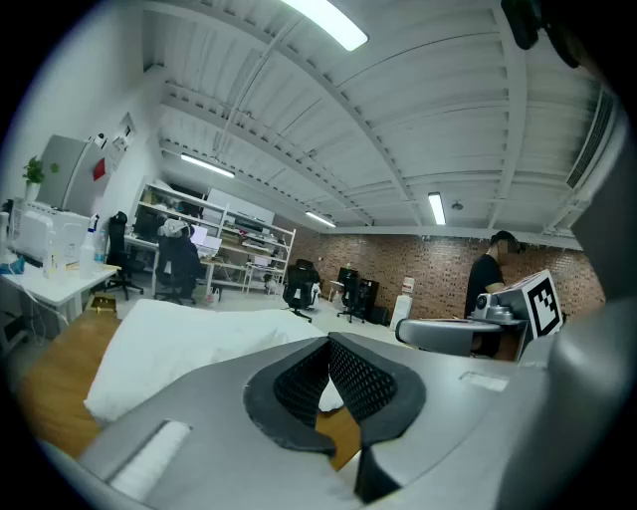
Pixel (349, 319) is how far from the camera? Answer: 3.22 m
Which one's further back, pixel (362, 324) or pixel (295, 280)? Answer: pixel (362, 324)
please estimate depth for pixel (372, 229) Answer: 4.31 m
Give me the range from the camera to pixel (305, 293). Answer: 2.41 m
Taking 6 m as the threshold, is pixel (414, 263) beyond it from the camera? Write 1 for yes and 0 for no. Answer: 0
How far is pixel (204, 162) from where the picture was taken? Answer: 2.13 m
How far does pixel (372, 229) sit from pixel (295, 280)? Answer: 3.01 m
